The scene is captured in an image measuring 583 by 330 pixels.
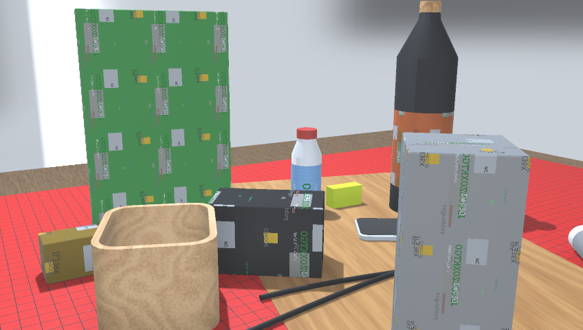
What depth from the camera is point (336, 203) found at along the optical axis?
0.830m

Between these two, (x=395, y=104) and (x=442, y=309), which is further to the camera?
(x=395, y=104)

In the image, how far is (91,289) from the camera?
1.847ft

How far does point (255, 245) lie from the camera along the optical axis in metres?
0.586

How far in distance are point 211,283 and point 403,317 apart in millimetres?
196

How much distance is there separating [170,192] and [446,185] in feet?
1.612

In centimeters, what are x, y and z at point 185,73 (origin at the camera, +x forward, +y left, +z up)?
(70.9, 14.2, 12.1)

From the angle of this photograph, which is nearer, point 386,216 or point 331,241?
point 331,241

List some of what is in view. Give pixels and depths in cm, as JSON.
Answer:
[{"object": "bin", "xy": [157, 270], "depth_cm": 45.7}, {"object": "box", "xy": [154, 106], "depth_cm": 70.3}]

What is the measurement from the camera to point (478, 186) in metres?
0.318

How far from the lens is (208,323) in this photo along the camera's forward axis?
0.482 metres

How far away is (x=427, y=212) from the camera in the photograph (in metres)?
0.327

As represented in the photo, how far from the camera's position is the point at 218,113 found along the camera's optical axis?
2.422 feet

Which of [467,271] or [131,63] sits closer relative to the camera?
[467,271]

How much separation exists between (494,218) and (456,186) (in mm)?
30

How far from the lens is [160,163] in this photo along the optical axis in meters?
0.722

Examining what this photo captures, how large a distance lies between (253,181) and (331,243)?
328 mm

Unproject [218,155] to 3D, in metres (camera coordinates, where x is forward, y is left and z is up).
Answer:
(0.752, 0.102, 0.014)
